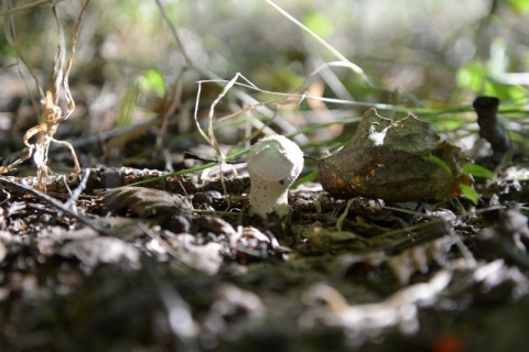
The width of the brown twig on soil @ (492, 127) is one centimetre.
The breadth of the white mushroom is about two centimetres.
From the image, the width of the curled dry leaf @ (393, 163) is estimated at three centimetres.
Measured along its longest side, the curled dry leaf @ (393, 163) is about seven centimetres.
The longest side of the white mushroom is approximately four centimetres.
